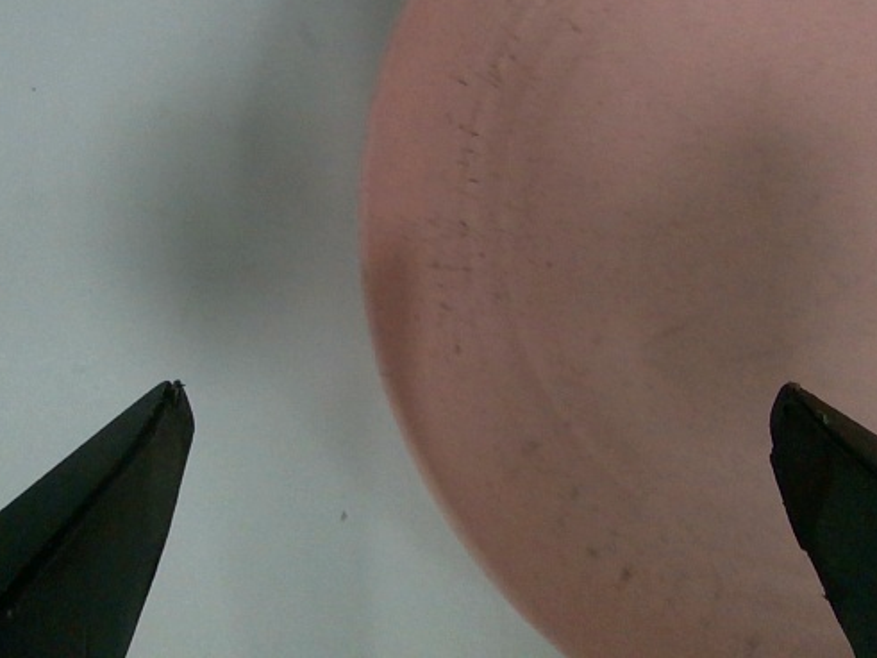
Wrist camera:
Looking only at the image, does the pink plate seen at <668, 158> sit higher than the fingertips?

Yes

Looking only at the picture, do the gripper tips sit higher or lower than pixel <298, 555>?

Higher

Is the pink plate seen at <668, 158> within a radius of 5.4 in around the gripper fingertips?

Yes

